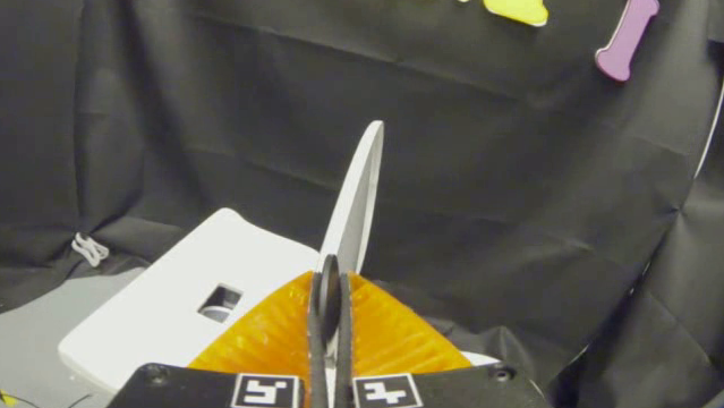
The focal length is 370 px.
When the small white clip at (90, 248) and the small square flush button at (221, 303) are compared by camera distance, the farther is the small white clip.
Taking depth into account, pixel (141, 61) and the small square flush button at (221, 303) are 37.0 inches apart.
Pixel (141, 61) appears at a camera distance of 34.7 inches.
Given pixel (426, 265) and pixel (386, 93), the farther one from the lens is pixel (426, 265).
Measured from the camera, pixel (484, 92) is 32.8 inches away.
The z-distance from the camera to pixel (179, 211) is 46.2 inches.
